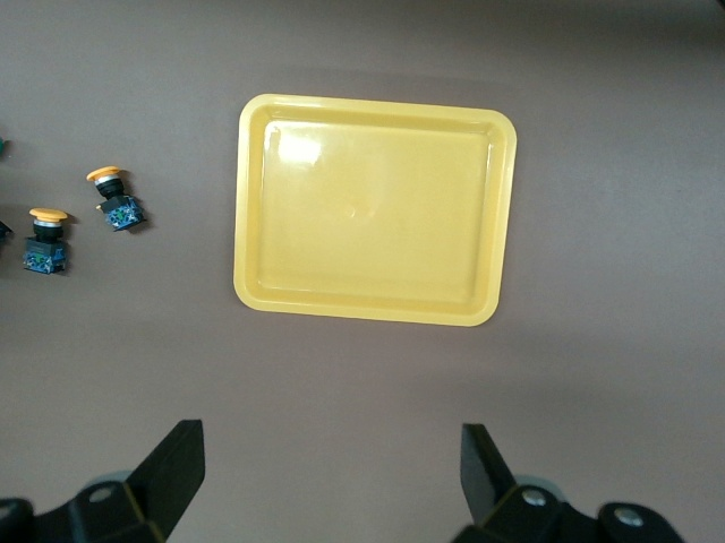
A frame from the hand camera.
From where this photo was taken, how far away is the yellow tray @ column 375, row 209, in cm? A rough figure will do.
That's 56 cm.
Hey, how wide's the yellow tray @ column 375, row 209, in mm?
339 mm or so.
